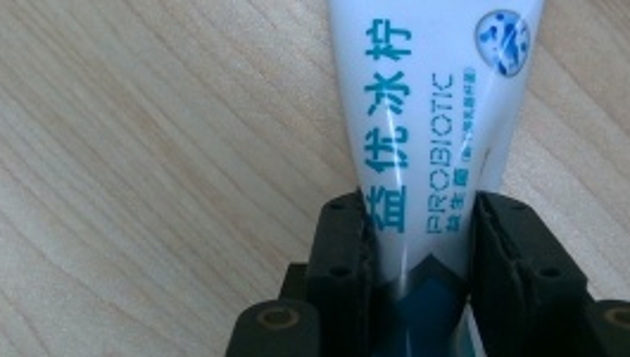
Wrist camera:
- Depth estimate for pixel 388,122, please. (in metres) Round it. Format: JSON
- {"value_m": 0.08}
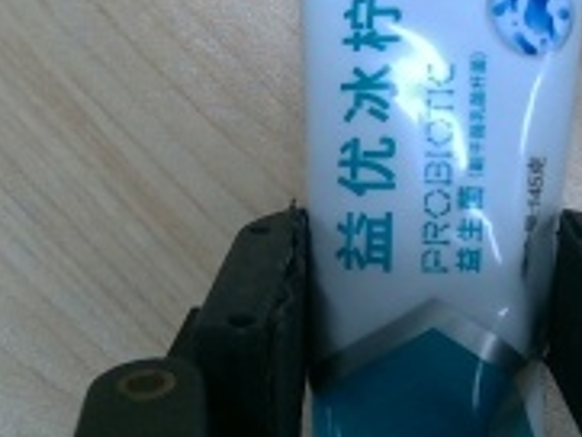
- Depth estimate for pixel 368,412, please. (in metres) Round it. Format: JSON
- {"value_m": 0.08}
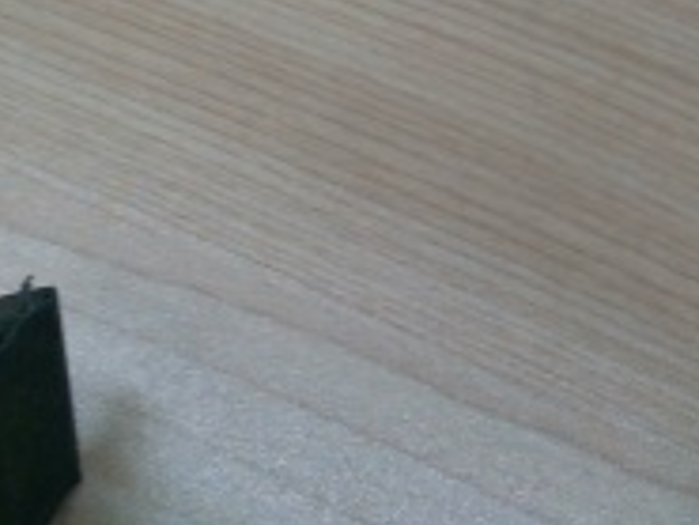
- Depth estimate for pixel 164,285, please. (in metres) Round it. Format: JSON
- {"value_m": 0.11}
